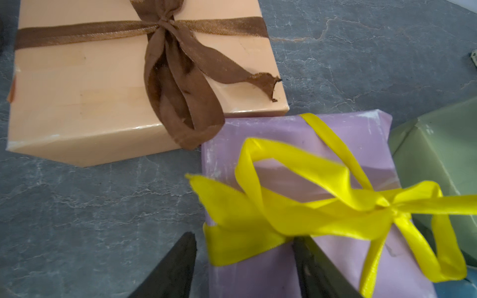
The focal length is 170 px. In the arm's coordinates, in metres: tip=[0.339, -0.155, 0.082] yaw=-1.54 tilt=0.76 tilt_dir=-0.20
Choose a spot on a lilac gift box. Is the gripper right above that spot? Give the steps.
Lilac gift box: pixel (264, 275)
Where the gripper would land: (240, 241)
Gap right in the picture: about 0.010 m
Gap up in the picture: about -0.013 m
Picture right, in the arm's axes = (cos(yaw), sin(yaw)) = (cos(-1.54), sin(-1.54)) = (0.031, -1.000)
Picture up, in the arm's axes = (-sin(yaw), cos(yaw)) = (1.000, 0.031)
Move = gap right * picture right + gap up * picture up = 0.010 * (0.031, -1.000) + (-0.013) * (1.000, 0.031) = (-0.013, -0.010) m
Goal = tip + move = (0.339, -0.155) + (-0.013, -0.010) = (0.326, -0.165) m
Distance to move = sqrt((-0.013)^2 + (-0.010)^2) = 0.016 m
Lined up (within 0.02 m)? 0.016 < 0.02, so yes
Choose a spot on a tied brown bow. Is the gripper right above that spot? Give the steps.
Tied brown bow: pixel (179, 59)
Where the gripper would land: (240, 241)
Gap right in the picture: about -0.043 m
Gap up in the picture: about 0.106 m
Picture right, in the arm's axes = (cos(yaw), sin(yaw)) = (cos(-1.54), sin(-1.54)) = (0.031, -1.000)
Picture up, in the arm's axes = (-sin(yaw), cos(yaw)) = (1.000, 0.031)
Move = gap right * picture right + gap up * picture up = -0.043 * (0.031, -1.000) + 0.106 * (1.000, 0.031) = (0.105, 0.046) m
Goal = tip + move = (0.339, -0.155) + (0.105, 0.046) = (0.444, -0.109) m
Distance to move = sqrt(0.105^2 + 0.046^2) = 0.115 m
Lined up (within 0.02 m)? 0.115 >= 0.02, so no
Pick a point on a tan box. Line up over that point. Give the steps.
Tan box: pixel (83, 120)
Where the gripper would land: (240, 241)
Gap right in the picture: about -0.095 m
Gap up in the picture: about 0.065 m
Picture right, in the arm's axes = (cos(yaw), sin(yaw)) = (cos(-1.54), sin(-1.54)) = (0.031, -1.000)
Picture up, in the arm's axes = (-sin(yaw), cos(yaw)) = (1.000, 0.031)
Move = gap right * picture right + gap up * picture up = -0.095 * (0.031, -1.000) + 0.065 * (1.000, 0.031) = (0.062, 0.097) m
Goal = tip + move = (0.339, -0.155) + (0.062, 0.097) = (0.401, -0.058) m
Distance to move = sqrt(0.062^2 + 0.097^2) = 0.115 m
Already lined up (within 0.02 m)? 0.115 >= 0.02, so no
